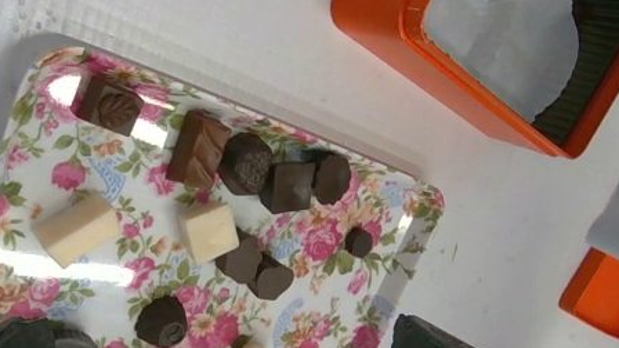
Is the chocolate at column 203, row 136 on the right-hand or left-hand side of the flowered tray at column 61, row 156 in this picture?
Answer:
Right.
Is the chocolate at column 203, row 136 narrow enough to go between the gripper's fingers at their full opening of 0.49 inches?
Answer:
No.
